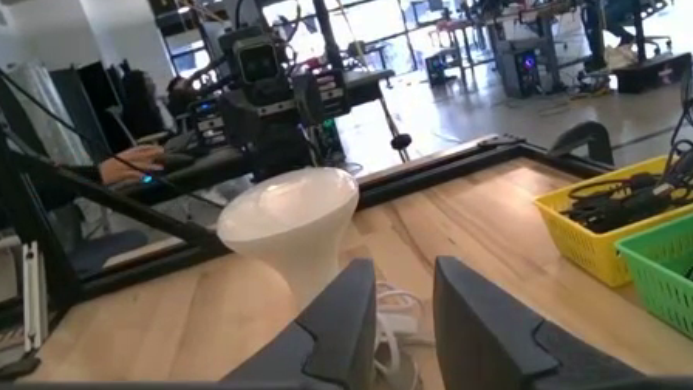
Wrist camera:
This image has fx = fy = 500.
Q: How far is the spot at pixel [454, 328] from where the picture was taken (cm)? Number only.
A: 9.2
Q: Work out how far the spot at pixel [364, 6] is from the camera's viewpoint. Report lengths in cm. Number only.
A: 476.5
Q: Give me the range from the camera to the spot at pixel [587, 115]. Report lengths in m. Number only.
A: 3.864
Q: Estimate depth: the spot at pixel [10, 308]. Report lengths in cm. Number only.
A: 74.4
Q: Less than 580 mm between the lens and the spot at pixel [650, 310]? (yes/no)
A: Yes.
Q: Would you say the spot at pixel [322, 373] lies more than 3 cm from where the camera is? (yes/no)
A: Yes.
